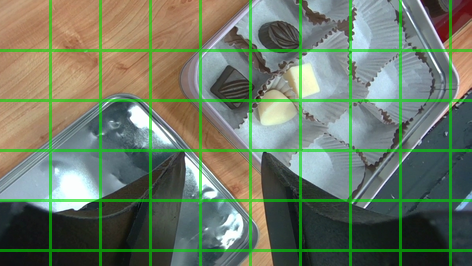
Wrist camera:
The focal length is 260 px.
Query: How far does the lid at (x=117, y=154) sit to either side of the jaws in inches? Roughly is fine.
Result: Left by 3in.
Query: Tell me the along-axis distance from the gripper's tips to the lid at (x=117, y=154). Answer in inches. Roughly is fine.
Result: ~1in.
